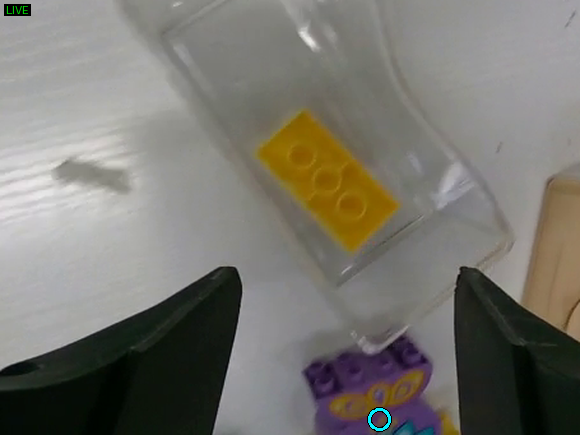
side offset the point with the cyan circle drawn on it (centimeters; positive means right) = +2.0
